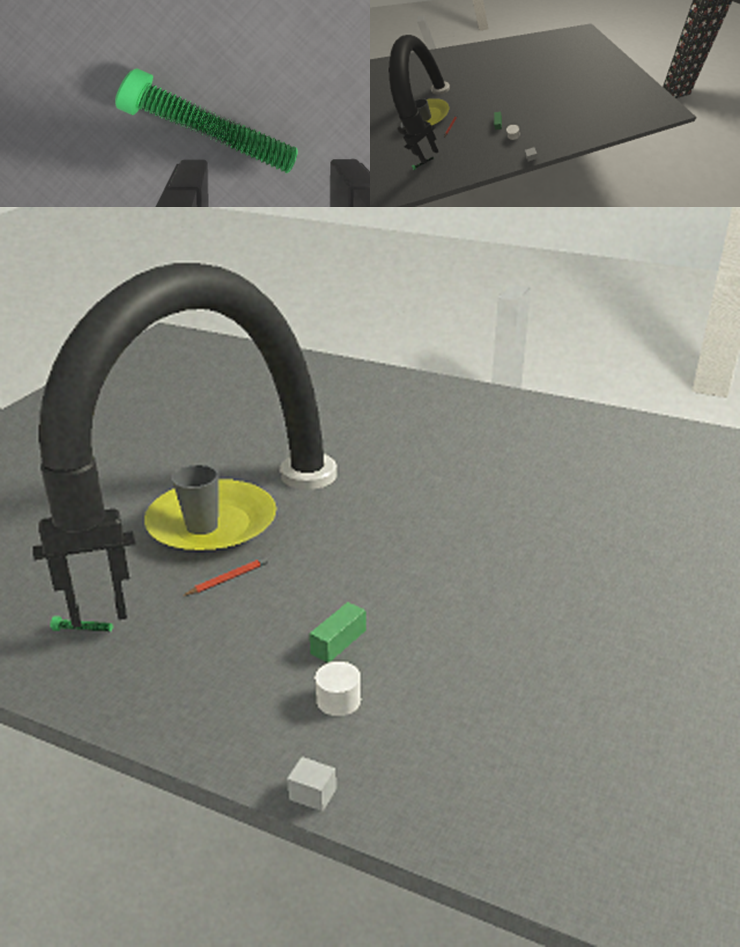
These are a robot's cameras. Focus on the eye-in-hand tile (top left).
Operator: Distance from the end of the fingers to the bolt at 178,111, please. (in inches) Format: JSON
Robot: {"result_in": 1.8}
